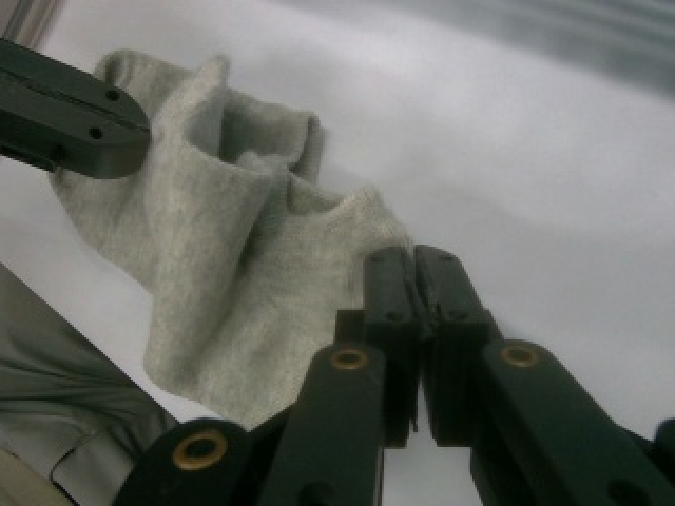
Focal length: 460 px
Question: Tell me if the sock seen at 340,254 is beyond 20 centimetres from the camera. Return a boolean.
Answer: False

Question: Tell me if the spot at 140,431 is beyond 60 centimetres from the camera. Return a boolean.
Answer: False

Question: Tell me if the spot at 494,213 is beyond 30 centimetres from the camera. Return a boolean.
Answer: False

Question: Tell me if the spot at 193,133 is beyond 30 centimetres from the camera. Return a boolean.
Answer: False

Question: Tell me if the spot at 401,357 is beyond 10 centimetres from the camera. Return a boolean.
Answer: False

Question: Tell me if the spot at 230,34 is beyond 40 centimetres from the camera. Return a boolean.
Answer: False

